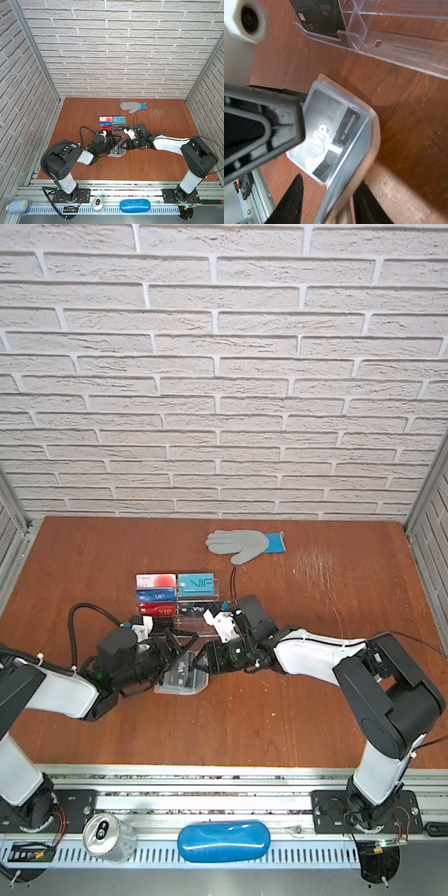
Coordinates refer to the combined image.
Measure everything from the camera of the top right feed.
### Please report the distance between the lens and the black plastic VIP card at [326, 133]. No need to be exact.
12 centimetres

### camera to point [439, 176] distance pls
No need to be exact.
10 centimetres

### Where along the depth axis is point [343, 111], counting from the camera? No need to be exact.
12 centimetres

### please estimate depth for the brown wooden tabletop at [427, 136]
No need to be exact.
10 centimetres

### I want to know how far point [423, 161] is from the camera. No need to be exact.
10 centimetres

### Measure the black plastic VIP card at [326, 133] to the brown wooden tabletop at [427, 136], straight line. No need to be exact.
8 centimetres

